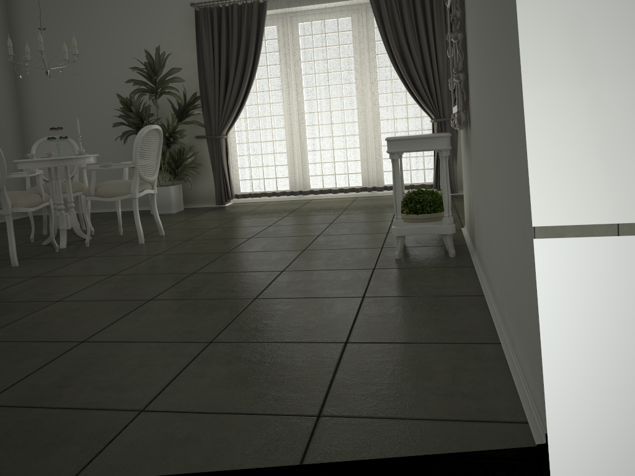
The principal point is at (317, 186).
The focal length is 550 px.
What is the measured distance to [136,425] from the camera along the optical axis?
1.68m

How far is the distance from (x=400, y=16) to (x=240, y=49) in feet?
6.65

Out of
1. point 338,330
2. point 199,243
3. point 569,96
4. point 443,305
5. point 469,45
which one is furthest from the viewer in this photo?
point 199,243

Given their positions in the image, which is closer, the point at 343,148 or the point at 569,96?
the point at 569,96

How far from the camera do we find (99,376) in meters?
2.07

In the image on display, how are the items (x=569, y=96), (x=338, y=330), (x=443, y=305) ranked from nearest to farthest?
(x=338, y=330), (x=443, y=305), (x=569, y=96)

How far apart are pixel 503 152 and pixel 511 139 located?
21cm

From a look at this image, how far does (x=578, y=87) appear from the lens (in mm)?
4212

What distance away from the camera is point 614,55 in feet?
13.6

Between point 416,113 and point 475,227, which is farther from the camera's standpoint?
point 416,113

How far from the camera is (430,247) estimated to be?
12.7ft

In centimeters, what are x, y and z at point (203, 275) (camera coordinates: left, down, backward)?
(74, 58, -355)

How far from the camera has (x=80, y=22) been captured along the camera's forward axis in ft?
24.8

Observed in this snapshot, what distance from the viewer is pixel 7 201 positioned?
427 centimetres

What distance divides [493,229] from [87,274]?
2.81 meters

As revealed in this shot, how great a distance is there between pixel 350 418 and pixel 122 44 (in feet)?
22.9

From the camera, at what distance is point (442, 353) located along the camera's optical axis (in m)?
2.05

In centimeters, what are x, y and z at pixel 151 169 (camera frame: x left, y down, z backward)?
(155, -16, -512)

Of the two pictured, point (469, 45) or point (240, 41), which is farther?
point (240, 41)

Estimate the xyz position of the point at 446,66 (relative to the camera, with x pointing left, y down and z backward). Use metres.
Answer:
(-1.51, -1.41, -6.45)

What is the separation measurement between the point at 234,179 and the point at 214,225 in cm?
175

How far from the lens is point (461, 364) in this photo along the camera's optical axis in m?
1.94

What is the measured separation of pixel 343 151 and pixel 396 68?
47.7 inches
